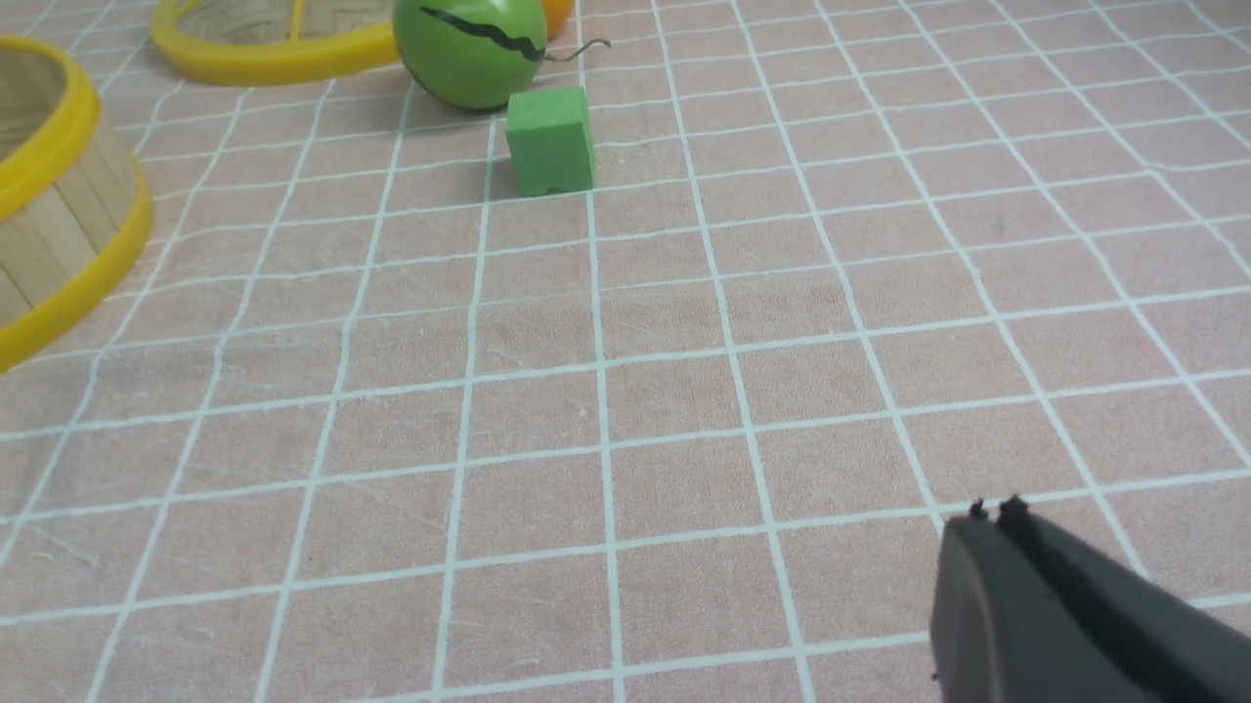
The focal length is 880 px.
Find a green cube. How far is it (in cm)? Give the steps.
Position in the image: (551, 139)
Endpoints: (543, 90), (555, 192)
Span in the image = sqrt((555 - 543)**2 + (192 - 90)**2) = 103 px
Actual span ~ 4.6 cm
Depth = focal length * actual span / span in the image = 880 * 4.6 / 103 = 39.3 cm
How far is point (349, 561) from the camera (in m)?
0.271
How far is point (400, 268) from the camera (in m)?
0.378
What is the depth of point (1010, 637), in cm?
8.5
